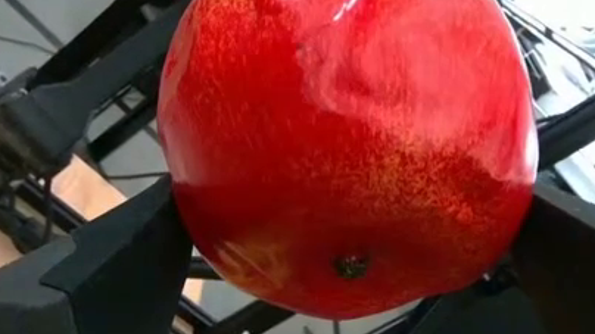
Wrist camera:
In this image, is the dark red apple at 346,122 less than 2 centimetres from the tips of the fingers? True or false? False.
